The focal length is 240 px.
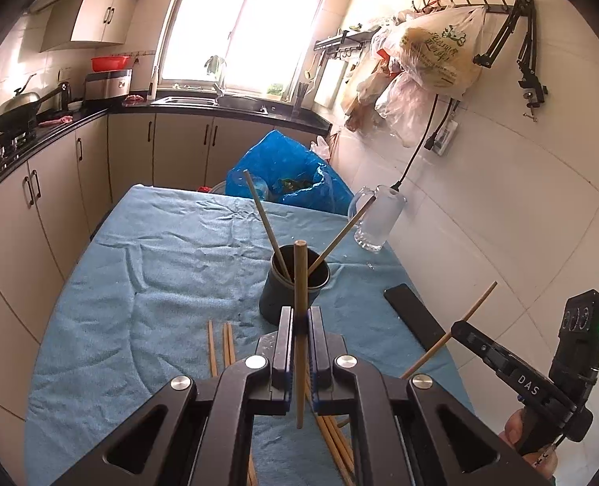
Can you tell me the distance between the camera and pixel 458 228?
0.54 meters

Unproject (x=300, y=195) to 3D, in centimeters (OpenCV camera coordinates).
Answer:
(0.3, -13.8, 69.7)

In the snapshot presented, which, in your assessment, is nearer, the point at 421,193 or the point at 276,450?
the point at 276,450

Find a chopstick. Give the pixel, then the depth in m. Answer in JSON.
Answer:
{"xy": [300, 287], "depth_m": 0.108}

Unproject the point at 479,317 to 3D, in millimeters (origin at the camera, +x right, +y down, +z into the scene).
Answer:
(429, 174, 444)

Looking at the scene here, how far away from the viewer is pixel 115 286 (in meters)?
0.30

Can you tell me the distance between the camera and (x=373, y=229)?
1.890 ft

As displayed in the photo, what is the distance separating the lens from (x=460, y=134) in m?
0.53

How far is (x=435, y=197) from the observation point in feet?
2.06

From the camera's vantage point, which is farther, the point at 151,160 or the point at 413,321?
the point at 151,160

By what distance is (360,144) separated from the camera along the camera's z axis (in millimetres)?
1056

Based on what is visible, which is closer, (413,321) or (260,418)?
(260,418)

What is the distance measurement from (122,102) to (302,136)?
1242 millimetres

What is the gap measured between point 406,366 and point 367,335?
3.64 inches

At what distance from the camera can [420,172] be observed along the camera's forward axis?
68.7 cm

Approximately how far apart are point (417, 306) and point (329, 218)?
33.0cm

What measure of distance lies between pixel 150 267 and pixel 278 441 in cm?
32.9

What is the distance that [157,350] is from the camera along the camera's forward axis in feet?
0.84

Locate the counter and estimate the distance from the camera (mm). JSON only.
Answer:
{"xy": [105, 271], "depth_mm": 311}
